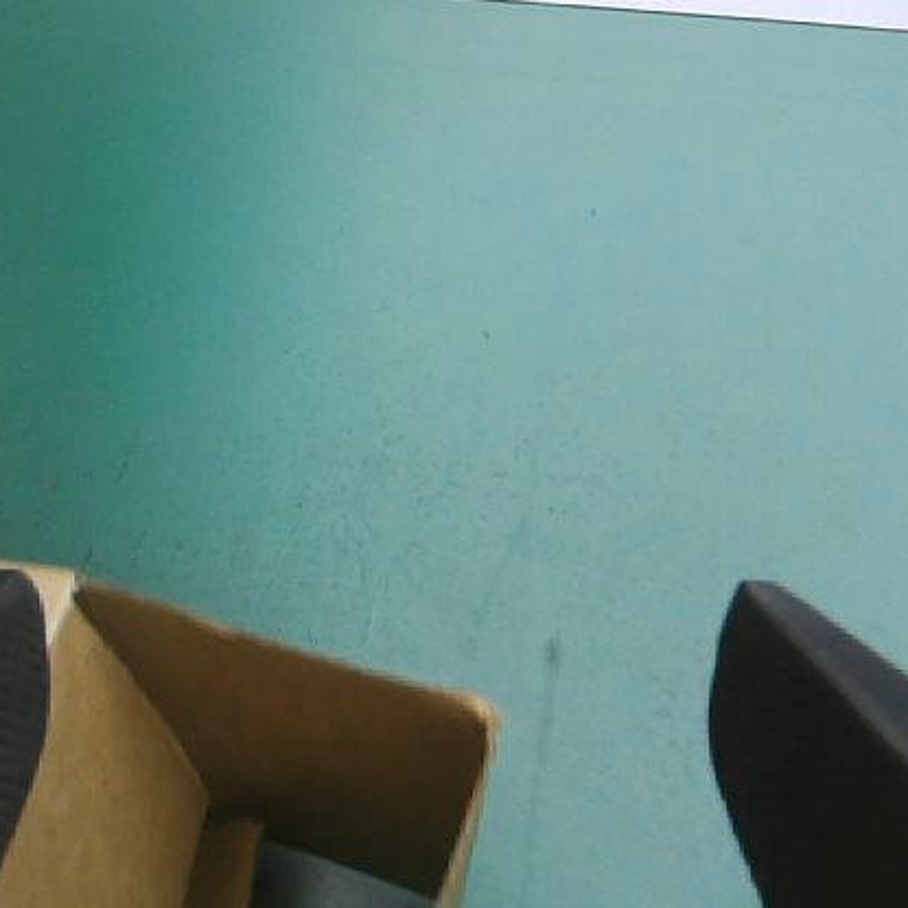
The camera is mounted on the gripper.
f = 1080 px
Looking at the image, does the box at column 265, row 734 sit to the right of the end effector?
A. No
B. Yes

A

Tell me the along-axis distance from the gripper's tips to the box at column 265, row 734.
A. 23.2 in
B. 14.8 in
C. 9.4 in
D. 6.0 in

D

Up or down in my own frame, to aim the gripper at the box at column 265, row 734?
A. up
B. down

B

